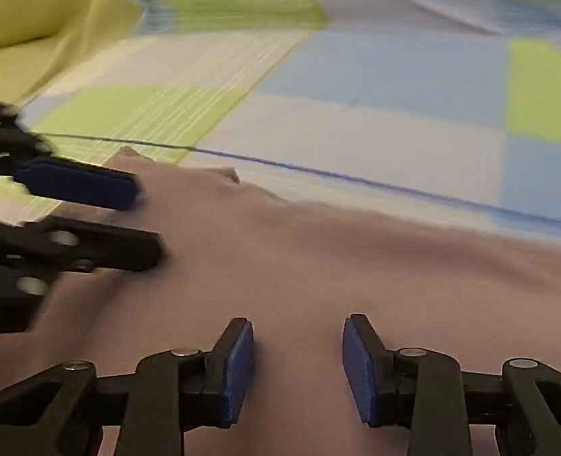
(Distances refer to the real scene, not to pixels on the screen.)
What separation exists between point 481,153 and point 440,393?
0.20 metres

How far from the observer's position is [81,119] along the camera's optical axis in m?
0.34

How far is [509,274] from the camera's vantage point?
156 millimetres

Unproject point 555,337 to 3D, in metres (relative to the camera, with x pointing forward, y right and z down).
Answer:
(0.133, 0.083, 0.033)

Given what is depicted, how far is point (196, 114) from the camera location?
1.046 feet

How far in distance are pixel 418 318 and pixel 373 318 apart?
0.55 inches

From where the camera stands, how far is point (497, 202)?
0.22 metres

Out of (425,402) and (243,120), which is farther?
(243,120)

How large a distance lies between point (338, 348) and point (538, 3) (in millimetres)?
365

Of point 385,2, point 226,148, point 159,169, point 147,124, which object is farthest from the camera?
point 385,2

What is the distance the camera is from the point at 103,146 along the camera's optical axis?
0.30 meters

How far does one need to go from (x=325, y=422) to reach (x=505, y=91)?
0.858 ft

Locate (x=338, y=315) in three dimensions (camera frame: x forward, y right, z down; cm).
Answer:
(15.3, 1.8, 2.7)

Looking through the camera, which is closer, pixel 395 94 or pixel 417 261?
pixel 417 261

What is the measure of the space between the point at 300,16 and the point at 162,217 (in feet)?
1.00

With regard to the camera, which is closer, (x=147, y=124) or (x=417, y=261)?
(x=417, y=261)

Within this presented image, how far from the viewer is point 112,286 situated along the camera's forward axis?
17.4 cm

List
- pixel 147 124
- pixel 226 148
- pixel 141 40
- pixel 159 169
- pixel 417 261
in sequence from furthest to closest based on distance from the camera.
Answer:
pixel 141 40
pixel 147 124
pixel 226 148
pixel 159 169
pixel 417 261

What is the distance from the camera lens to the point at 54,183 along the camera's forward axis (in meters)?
0.20

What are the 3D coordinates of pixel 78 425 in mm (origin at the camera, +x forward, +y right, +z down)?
(72, -33, 32)

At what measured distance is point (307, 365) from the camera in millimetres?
141

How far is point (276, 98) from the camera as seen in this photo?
32.2 centimetres

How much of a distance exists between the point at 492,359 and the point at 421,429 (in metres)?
0.08
